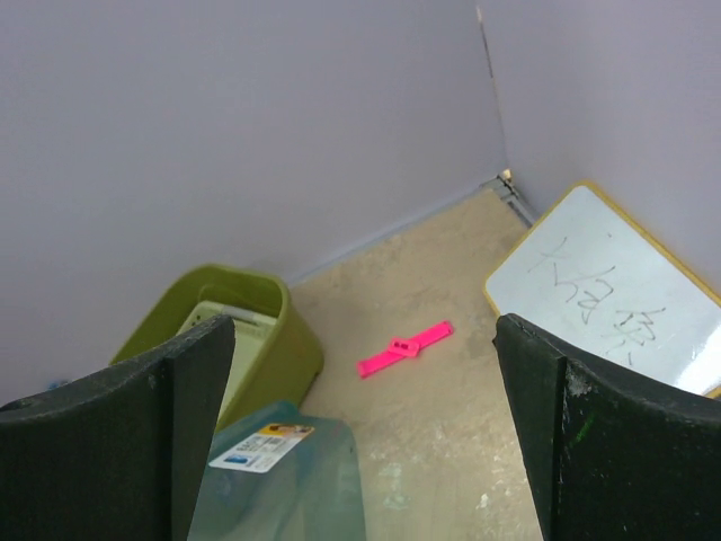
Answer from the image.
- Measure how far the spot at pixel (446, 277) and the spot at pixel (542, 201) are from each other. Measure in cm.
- Straight line: 21.8 centimetres.
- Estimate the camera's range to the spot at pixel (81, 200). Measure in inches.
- Looks like 28.0 inches.
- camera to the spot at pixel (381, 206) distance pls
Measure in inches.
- Looks like 33.9 inches.
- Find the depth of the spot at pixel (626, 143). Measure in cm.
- Roughly 45.7 centimetres from the viewpoint.
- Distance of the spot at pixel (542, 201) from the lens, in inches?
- Approximately 30.4 inches.
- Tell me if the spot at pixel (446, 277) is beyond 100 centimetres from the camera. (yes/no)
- no
